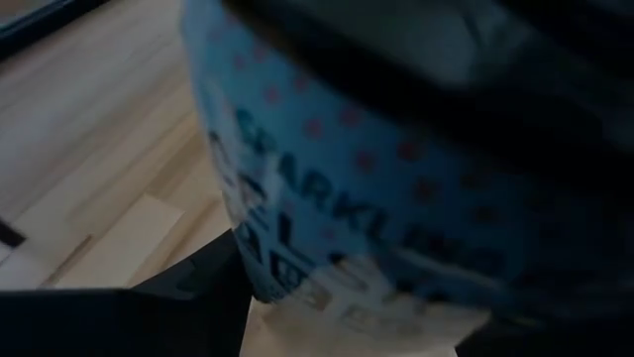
Identify whichever of the surface at (175, 270) and the surface at (141, 16) lies farther from the camera.
(A) the surface at (175, 270) (B) the surface at (141, 16)
-> (B)
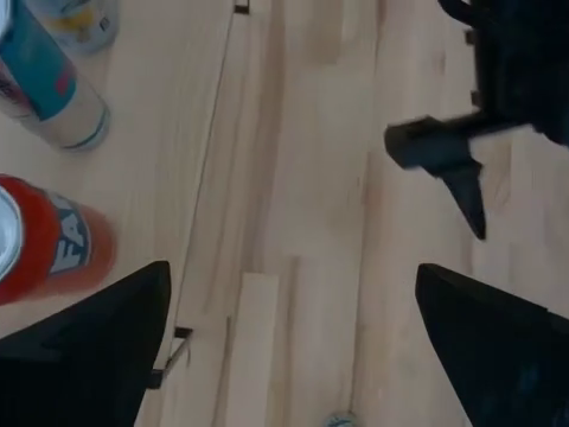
Identify whichever of the surface at (377, 254) and the surface at (480, 116) lies farther from the camera.
(A) the surface at (377, 254) (B) the surface at (480, 116)
-> (A)
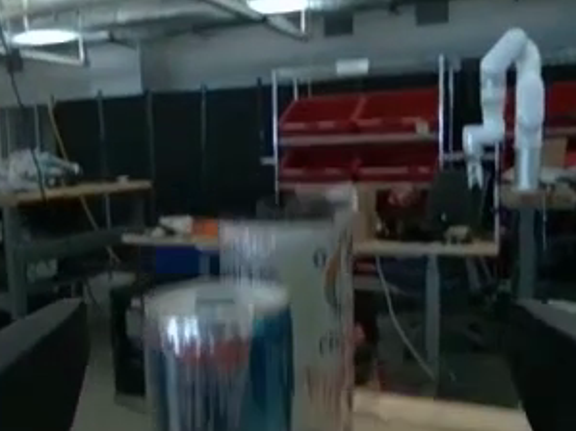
Identify whichever of the surface at (546, 414) and the surface at (22, 177) lies farther from the camera.
(A) the surface at (22, 177) (B) the surface at (546, 414)
-> (A)
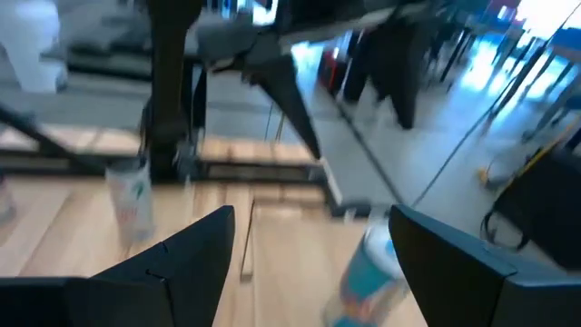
Identify whichever of the surface at (142, 200) and the surface at (432, 197) lies farther from the camera.
(A) the surface at (432, 197) (B) the surface at (142, 200)
-> (A)
